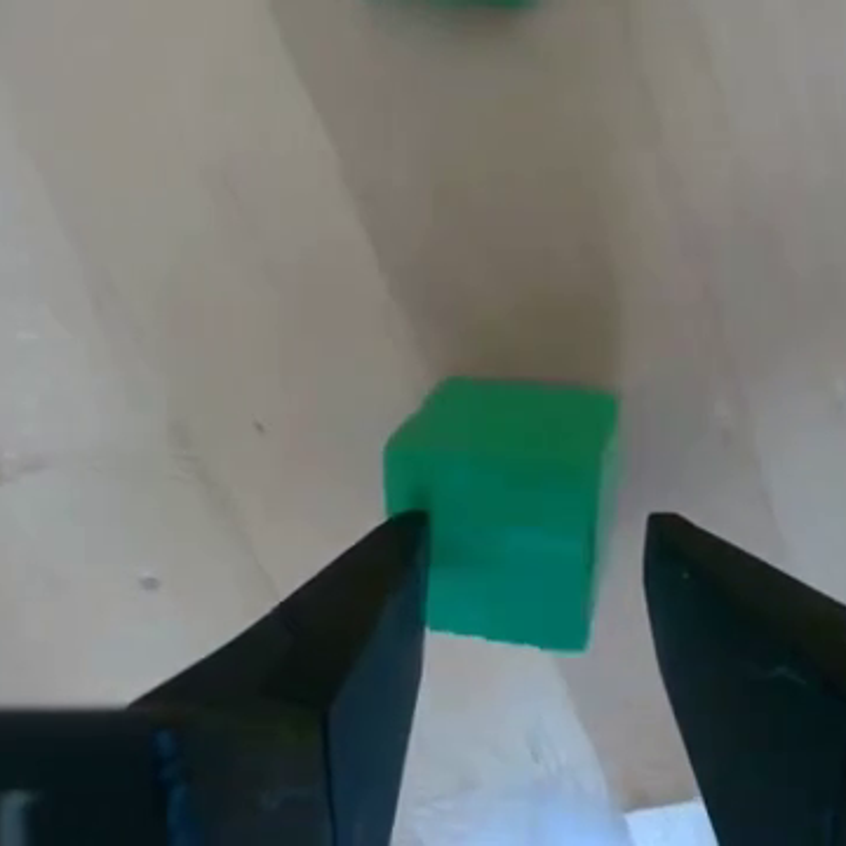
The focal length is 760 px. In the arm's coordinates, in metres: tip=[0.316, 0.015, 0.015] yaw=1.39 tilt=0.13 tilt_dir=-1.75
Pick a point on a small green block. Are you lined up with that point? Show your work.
Small green block: pixel (501, 504)
Spot straight below the gripper: (537, 546)
Gap right in the picture ≈ -0.005 m
Gap up in the picture ≈ 0.007 m
Picture right, in the arm's axes = (cos(yaw), sin(yaw)) = (cos(1.39), sin(1.39)) = (0.180, 0.984)
Picture up, in the arm's axes = (-sin(yaw), cos(yaw)) = (-0.984, 0.180)
Move = gap right × picture right + gap up × picture up = -0.005 × (0.180, 0.984) + 0.007 × (-0.984, 0.180) = (-0.008, -0.004) m
New position = tip + move = (0.316, 0.015) + (-0.008, -0.004) = (0.308, 0.011) m
Length of the move = √((-0.008)² + (-0.004)²) = 0.009 m
Lined up (within 0.02 m)? 0.009 < 0.02, so yes
